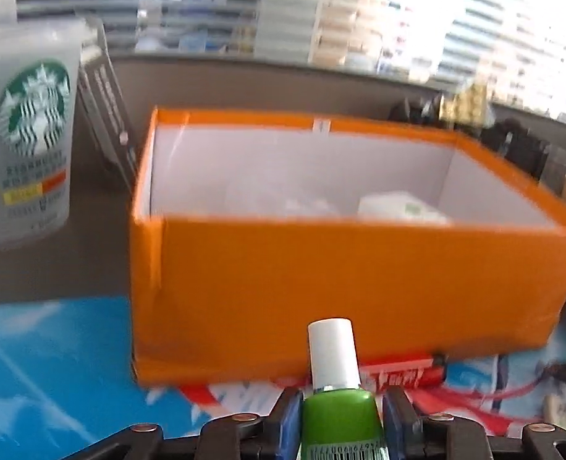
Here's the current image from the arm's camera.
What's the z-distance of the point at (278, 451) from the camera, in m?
Estimated at 0.093 metres.

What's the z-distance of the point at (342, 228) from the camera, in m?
Estimated at 0.212 metres.

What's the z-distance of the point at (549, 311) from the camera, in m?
Estimated at 0.280 metres.

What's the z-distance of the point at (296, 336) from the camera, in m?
Estimated at 0.237 metres.

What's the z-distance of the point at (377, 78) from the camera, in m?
Estimated at 0.526 metres.

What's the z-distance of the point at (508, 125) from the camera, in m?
Estimated at 0.548 metres.

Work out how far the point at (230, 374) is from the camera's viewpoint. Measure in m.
0.242 metres from the camera.

